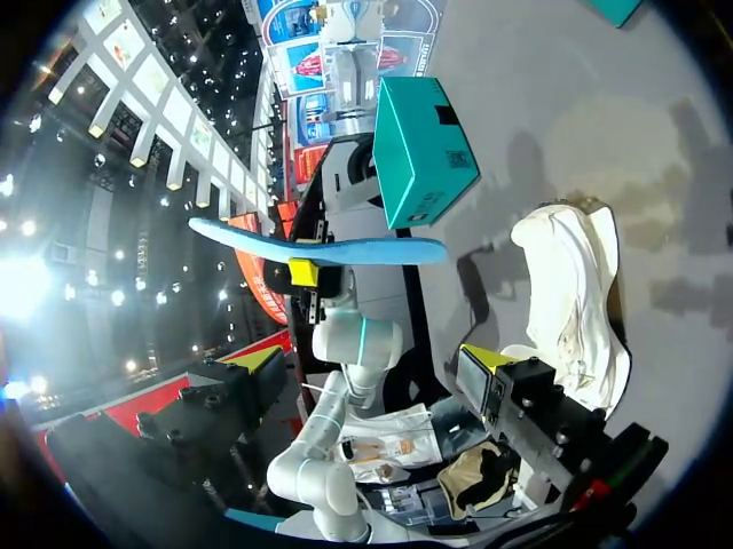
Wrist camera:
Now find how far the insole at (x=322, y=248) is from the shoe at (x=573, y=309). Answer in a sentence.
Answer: The distance of the shoe at (x=573, y=309) from the insole at (x=322, y=248) is about 23 centimeters.
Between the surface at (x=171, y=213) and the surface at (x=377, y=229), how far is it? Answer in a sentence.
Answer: The segment joining the surface at (x=377, y=229) and the surface at (x=171, y=213) has a length of 503 centimeters.
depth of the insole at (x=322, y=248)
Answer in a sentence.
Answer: The camera depth at the insole at (x=322, y=248) is 21 centimeters.
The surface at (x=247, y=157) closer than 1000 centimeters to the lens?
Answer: Yes.
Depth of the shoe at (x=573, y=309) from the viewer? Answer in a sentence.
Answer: In camera coordinates, the shoe at (x=573, y=309) has a depth of 15 centimeters.
